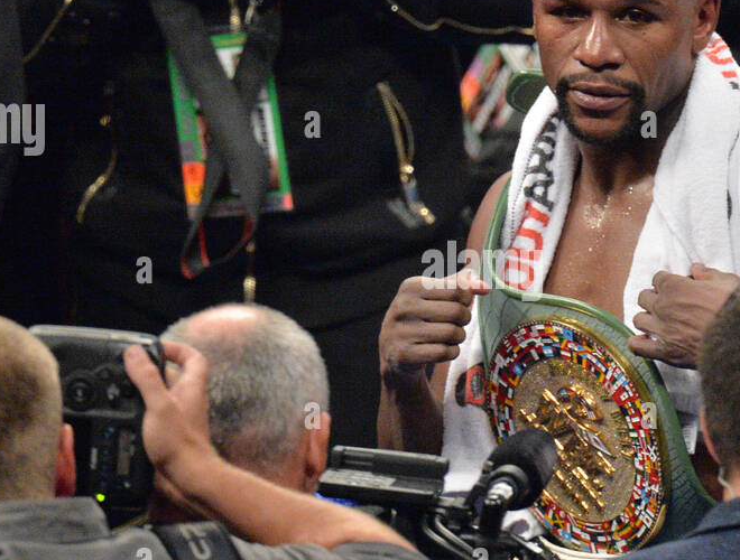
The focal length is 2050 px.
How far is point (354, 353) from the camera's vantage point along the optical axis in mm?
3446

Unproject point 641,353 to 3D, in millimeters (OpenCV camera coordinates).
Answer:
(343, 93, 2577)

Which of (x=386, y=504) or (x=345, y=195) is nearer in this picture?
(x=386, y=504)

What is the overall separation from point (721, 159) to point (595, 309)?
0.27 metres

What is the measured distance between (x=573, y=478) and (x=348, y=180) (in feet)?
3.00

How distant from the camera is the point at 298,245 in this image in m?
3.44

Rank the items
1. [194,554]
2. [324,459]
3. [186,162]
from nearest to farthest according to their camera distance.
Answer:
[194,554], [324,459], [186,162]

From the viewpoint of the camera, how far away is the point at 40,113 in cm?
351

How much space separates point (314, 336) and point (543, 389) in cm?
81

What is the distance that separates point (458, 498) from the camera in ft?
7.87

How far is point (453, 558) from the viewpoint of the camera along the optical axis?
2579mm

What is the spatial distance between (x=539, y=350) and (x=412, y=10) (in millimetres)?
886

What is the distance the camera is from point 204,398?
7.59 feet

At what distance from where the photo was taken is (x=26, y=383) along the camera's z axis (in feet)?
6.88

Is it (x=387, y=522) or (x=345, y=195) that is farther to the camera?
(x=345, y=195)

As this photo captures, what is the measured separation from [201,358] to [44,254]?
1421 millimetres

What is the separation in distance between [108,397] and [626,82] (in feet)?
2.81

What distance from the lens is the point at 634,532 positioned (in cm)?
265

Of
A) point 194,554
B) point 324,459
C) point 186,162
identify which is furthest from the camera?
point 186,162

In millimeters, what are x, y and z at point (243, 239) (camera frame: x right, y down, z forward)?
(-206, -67, 3380)

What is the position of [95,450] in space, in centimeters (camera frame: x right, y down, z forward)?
(-30, 19, 225)

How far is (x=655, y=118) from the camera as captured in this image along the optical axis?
2.77 meters
